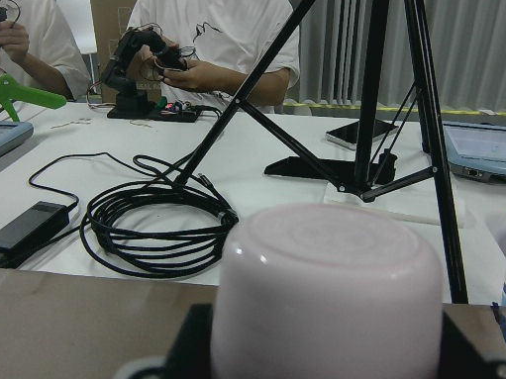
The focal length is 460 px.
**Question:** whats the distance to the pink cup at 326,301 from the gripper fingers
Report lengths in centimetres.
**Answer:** 6.4

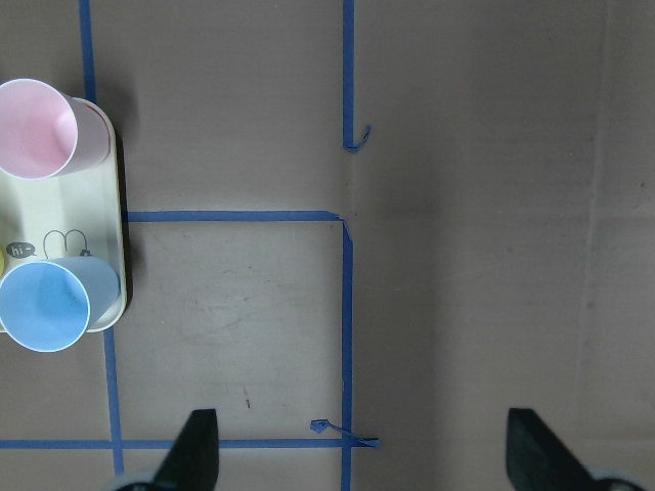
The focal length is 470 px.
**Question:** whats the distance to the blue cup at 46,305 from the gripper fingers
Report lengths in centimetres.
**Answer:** 38.8

